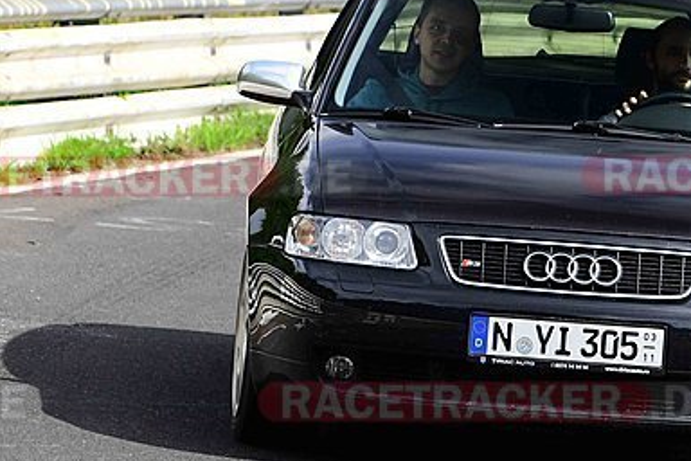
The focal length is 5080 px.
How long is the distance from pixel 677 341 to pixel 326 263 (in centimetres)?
97

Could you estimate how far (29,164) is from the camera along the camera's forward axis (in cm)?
2659

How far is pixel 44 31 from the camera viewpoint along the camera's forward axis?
27.1 meters

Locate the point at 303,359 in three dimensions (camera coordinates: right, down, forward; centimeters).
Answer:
(-11, 34, 1360)

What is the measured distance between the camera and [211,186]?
2703 cm

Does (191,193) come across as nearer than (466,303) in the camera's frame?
No

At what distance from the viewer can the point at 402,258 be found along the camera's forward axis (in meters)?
13.5

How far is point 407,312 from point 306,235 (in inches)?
23.4

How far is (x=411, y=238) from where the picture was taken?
44.5ft

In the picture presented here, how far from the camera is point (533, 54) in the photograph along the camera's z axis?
17.1 metres

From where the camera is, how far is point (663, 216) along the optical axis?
1384 cm

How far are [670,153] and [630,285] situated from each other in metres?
1.51

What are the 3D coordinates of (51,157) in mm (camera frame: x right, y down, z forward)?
(-1557, -386, 26928)

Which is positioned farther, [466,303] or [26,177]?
[26,177]

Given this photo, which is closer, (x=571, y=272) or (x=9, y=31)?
(x=571, y=272)

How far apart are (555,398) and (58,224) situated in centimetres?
989

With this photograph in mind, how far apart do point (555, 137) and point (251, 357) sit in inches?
67.8

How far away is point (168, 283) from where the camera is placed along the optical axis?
805 inches

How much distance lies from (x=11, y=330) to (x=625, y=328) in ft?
15.3

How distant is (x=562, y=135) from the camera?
15.4 meters

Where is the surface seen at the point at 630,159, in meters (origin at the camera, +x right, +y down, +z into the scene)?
(0.83, -0.21, 14.83)
